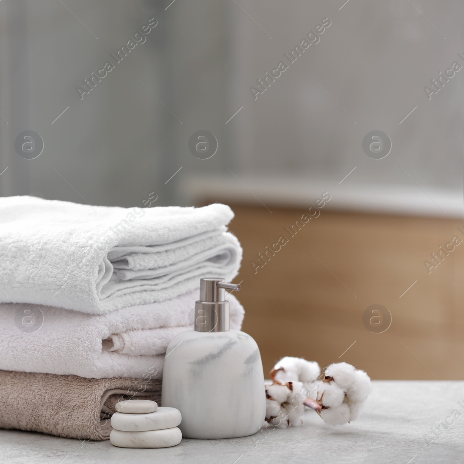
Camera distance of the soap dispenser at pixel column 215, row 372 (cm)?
94.4cm

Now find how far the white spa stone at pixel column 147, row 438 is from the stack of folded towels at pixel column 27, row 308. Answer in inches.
6.7in

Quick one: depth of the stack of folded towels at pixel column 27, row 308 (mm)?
993mm

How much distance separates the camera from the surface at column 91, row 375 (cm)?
94.8cm

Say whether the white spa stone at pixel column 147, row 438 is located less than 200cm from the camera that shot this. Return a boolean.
true

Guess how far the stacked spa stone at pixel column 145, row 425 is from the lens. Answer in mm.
926mm

